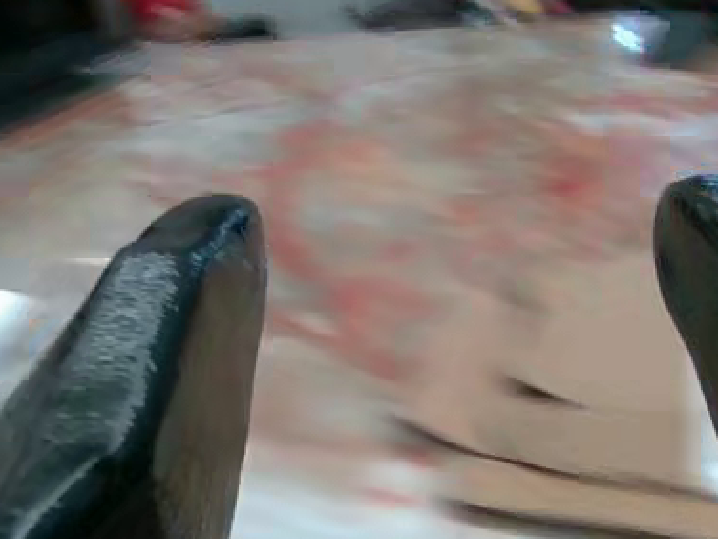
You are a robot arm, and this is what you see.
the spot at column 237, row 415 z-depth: 7.8 centimeters
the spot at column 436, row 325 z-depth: 38.6 centimeters
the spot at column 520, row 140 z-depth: 60.8 centimeters
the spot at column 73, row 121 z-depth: 86.6 centimeters
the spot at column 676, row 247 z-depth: 9.1 centimeters
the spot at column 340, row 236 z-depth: 49.3 centimeters
